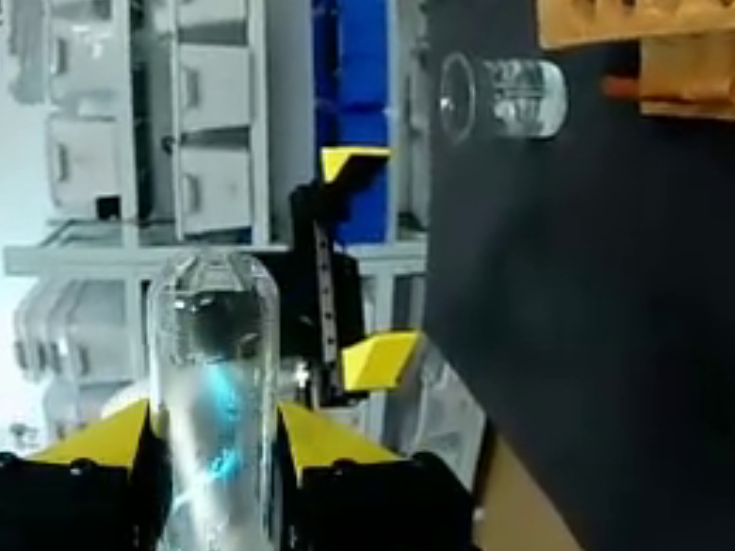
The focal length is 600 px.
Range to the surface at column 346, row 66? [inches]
Looks like 66.2 in.
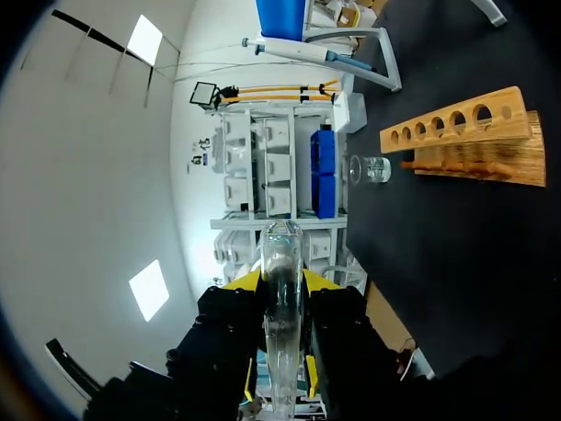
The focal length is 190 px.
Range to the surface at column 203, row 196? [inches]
Looks like 96.7 in.
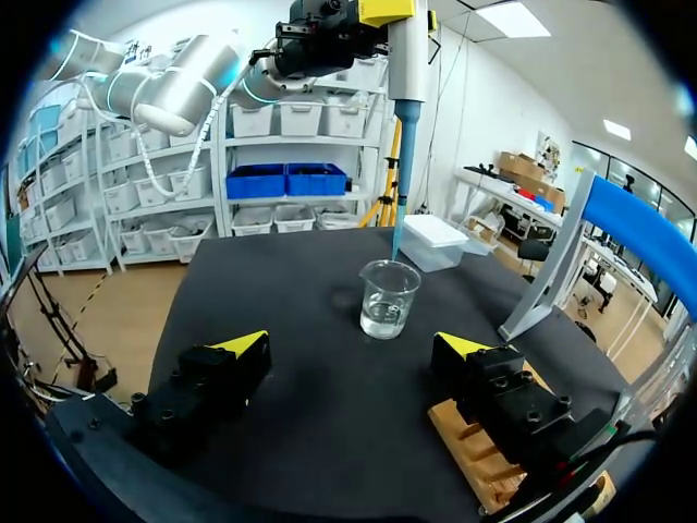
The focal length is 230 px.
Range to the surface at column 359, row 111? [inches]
Looks like 52.3 in.
